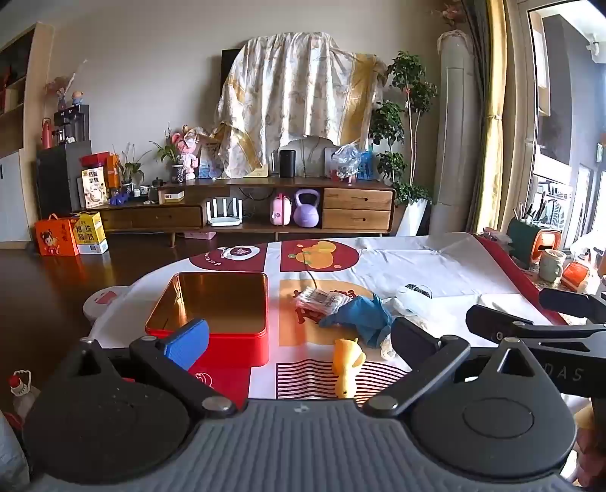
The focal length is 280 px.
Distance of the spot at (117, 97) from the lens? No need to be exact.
Approx. 178cm
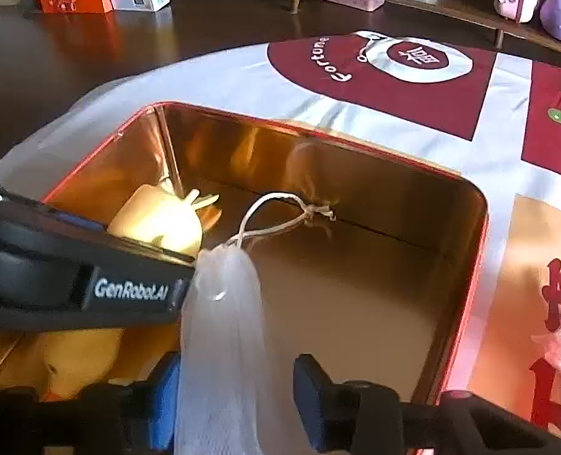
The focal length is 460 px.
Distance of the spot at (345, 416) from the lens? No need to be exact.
Approx. 9cm
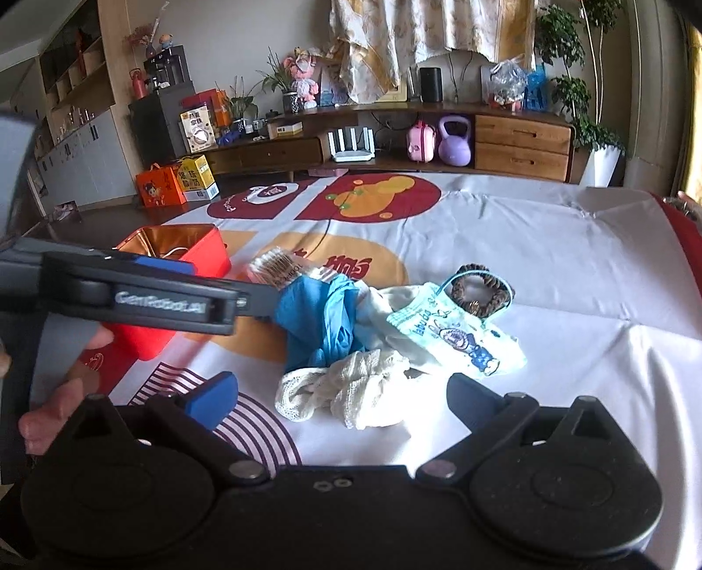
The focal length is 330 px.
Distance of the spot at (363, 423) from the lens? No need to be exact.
Approx. 20cm
